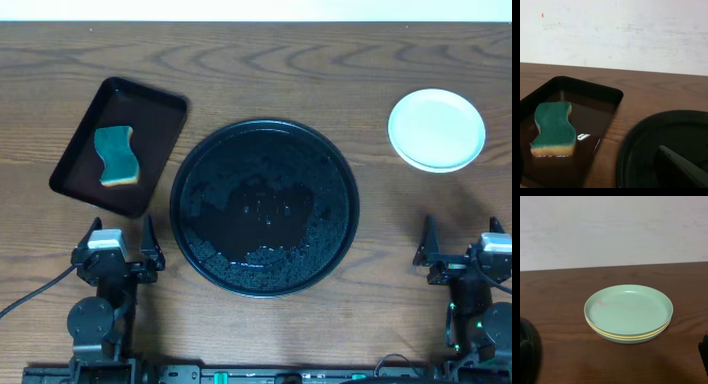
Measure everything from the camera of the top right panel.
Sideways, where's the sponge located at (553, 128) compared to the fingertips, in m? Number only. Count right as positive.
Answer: -0.062
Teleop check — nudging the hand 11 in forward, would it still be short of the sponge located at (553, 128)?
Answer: No
